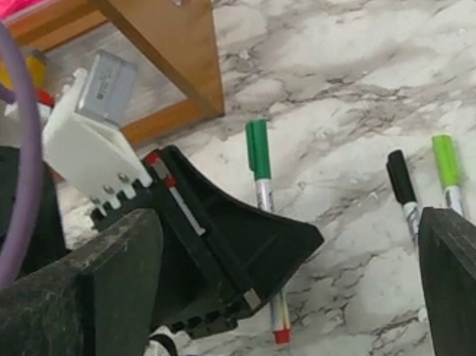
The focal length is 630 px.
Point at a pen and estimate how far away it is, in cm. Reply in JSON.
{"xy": [258, 126], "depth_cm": 48.4}
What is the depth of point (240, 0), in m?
0.596
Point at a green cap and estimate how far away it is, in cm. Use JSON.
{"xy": [444, 151], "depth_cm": 42.6}
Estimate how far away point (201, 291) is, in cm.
31.6
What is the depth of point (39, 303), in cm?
8.8
